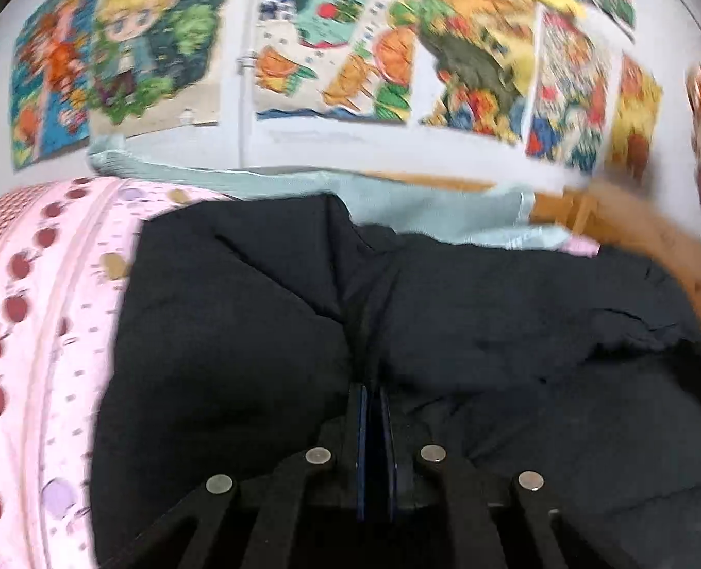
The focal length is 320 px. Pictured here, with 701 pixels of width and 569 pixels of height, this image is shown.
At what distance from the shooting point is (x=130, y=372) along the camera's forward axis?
0.335 feet

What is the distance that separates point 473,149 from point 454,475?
618 millimetres

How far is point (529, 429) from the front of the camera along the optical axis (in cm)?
11.2

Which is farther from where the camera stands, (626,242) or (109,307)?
(626,242)

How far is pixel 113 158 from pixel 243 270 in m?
0.352

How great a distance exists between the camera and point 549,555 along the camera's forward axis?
0.034 meters

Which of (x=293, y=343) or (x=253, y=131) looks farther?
(x=253, y=131)

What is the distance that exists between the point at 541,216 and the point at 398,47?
17.43 inches

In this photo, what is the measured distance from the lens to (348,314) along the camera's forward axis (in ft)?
0.496

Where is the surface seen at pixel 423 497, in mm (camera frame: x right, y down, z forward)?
(16, 49, 60)

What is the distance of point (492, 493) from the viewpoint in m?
0.059

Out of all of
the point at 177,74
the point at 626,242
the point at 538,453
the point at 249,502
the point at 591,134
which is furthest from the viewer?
the point at 591,134

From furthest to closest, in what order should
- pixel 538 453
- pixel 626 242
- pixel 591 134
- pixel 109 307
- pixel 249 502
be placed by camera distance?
pixel 591 134
pixel 626 242
pixel 109 307
pixel 538 453
pixel 249 502

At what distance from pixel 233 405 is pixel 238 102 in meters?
0.489

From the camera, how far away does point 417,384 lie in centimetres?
12.6

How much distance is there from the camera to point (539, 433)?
11.0 centimetres

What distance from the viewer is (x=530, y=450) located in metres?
0.104

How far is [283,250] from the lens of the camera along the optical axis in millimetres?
166

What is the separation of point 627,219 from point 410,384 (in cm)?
71.1

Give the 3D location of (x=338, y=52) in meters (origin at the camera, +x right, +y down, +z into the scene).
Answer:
(-0.025, -0.377, 0.416)

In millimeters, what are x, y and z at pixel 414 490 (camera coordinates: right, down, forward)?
(14, 48, 62)

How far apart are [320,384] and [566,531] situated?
9.9cm

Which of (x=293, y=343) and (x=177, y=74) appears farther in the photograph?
(x=177, y=74)
